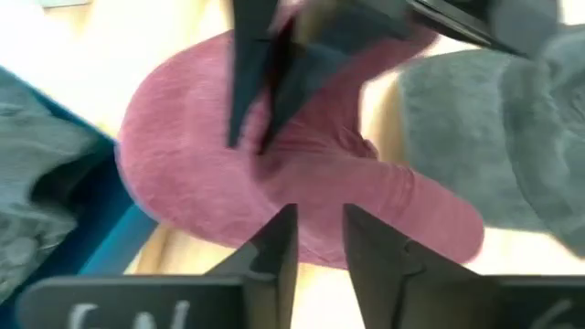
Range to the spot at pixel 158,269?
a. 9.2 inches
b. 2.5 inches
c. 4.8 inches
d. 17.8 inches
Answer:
a. 9.2 inches
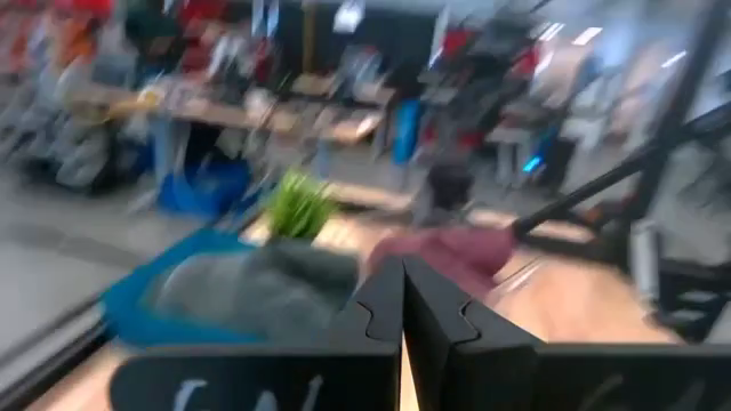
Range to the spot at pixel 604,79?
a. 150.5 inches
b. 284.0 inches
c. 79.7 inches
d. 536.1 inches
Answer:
a. 150.5 inches
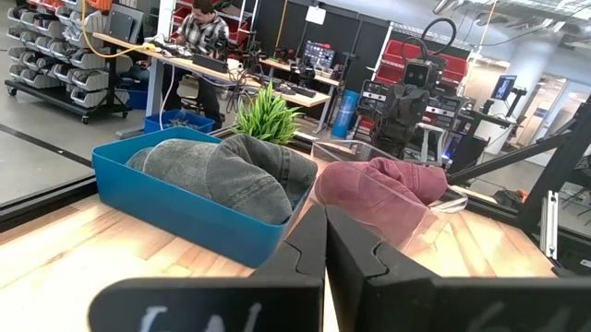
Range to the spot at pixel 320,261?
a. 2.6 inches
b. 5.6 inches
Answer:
a. 2.6 inches
